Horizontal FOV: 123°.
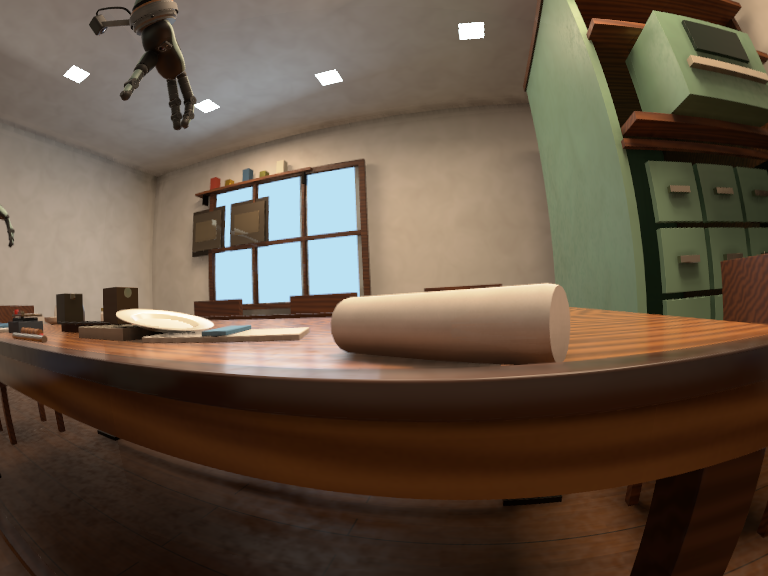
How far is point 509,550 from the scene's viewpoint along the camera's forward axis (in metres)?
0.967

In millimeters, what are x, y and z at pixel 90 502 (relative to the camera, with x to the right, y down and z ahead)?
(-1388, 1015, 1072)

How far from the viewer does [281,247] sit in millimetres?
4727

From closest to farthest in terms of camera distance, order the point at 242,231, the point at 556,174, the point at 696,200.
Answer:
1. the point at 696,200
2. the point at 556,174
3. the point at 242,231

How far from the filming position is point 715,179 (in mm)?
1115

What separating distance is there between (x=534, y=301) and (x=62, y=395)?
50.0cm

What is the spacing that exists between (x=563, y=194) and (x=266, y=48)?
119.34 inches

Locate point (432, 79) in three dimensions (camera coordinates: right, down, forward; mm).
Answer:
(562, -2417, 3652)

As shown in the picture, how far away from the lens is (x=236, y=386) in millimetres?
189

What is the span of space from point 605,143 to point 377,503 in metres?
2.004

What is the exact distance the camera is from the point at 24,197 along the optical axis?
298.4cm

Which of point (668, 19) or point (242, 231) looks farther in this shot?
point (242, 231)

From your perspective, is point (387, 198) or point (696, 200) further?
point (387, 198)

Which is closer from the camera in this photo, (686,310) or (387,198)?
(686,310)

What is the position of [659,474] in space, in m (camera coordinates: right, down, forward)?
(0.167, 0.113, 0.151)

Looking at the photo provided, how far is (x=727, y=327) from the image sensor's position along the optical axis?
30.4 centimetres

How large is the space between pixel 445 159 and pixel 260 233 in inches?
106.09

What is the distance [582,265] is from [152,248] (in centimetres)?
651.3

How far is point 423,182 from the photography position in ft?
14.455

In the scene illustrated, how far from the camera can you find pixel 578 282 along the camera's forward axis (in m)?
2.167

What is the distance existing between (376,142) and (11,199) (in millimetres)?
5189

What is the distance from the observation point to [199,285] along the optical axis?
5220mm

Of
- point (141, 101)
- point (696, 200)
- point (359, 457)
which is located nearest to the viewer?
point (359, 457)
